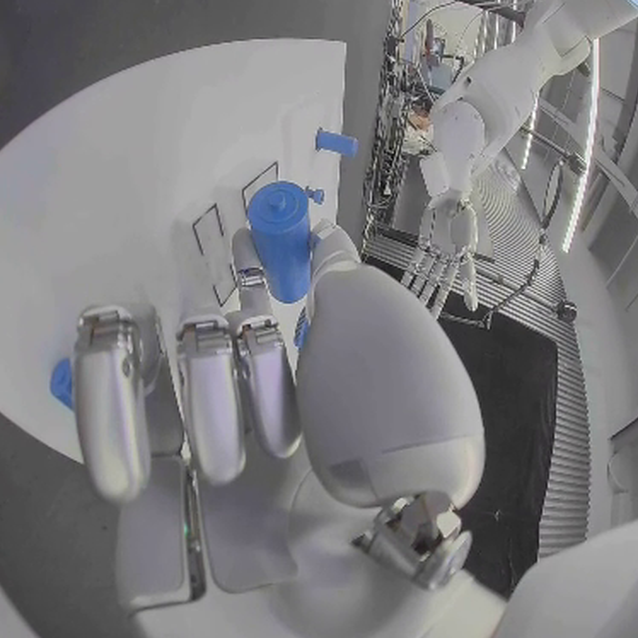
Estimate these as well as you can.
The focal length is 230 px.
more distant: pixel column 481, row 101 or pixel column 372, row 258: Pixel column 372, row 258.
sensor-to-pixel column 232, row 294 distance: 16 centimetres.
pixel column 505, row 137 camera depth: 25 centimetres.
